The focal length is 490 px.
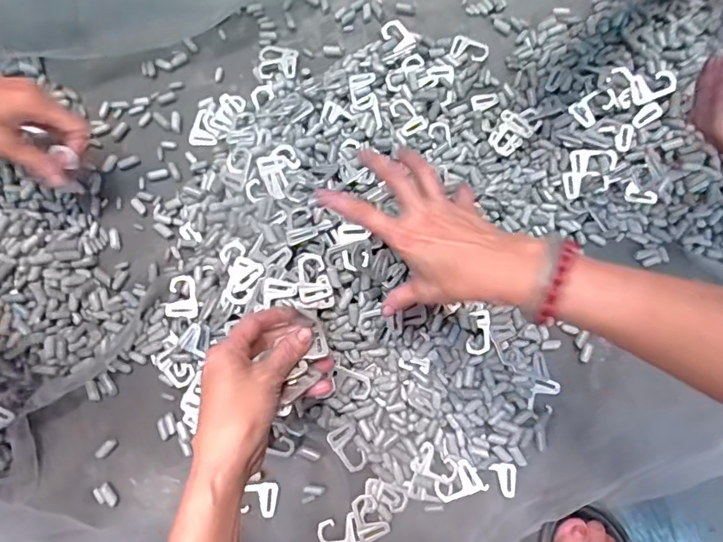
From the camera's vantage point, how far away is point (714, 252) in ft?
1.642

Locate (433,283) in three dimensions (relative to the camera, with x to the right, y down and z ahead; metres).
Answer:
(0.053, 0.009, 0.362)

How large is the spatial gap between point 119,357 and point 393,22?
463 mm

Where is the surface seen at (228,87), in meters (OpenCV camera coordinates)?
(-0.149, -0.205, 0.550)

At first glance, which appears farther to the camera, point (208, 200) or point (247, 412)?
point (208, 200)

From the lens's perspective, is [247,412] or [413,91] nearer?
[247,412]

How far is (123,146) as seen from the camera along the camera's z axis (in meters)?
0.527

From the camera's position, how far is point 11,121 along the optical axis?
0.410 m

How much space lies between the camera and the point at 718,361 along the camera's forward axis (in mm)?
265

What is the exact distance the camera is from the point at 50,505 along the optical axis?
463 mm

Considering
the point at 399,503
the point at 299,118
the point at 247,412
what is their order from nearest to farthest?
1. the point at 247,412
2. the point at 399,503
3. the point at 299,118

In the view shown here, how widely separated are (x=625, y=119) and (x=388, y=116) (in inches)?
9.62

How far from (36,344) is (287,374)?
0.902ft

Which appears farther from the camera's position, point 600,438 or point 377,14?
point 377,14

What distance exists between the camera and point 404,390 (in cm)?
47.5

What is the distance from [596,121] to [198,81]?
43.2cm

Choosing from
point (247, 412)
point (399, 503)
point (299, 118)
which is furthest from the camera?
point (299, 118)

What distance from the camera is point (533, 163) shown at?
53.1 centimetres

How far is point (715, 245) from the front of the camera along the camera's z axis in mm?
501

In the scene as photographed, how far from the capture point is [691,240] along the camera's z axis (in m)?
0.504

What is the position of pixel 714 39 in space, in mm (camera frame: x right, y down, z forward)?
(356, -233, 497)

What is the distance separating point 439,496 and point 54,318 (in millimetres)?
407

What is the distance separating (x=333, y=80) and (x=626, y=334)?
0.392 meters
